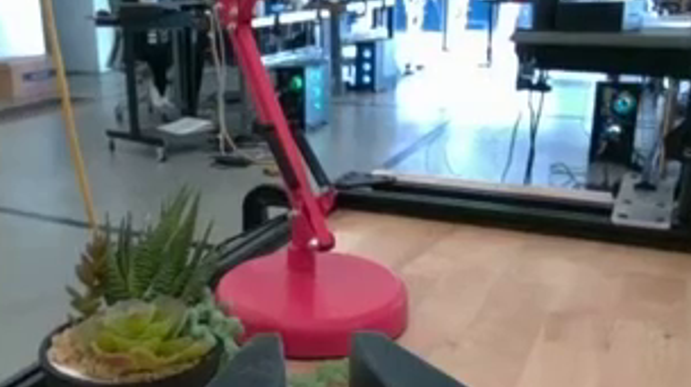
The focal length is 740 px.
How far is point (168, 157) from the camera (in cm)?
393.5
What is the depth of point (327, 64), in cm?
438.3
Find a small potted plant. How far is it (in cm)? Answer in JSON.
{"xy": [134, 356], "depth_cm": 37.2}
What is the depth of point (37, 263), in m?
2.672
